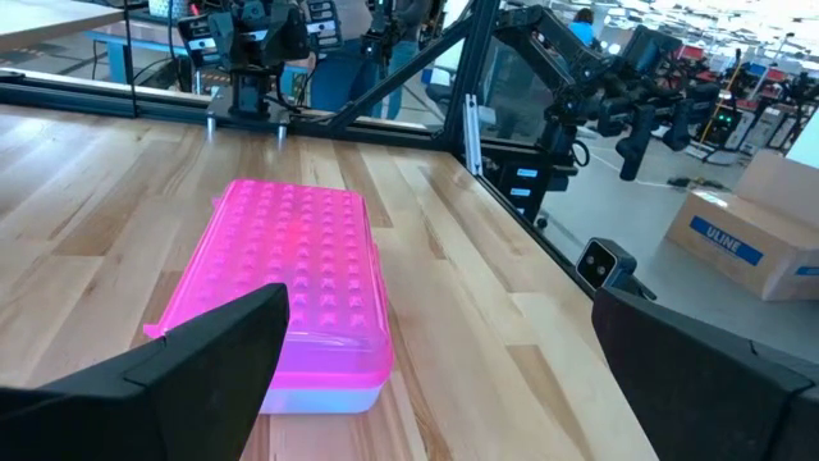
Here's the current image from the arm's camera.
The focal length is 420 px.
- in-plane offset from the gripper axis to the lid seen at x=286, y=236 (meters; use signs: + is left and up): 0.100, -0.046
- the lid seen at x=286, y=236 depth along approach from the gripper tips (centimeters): 17.8
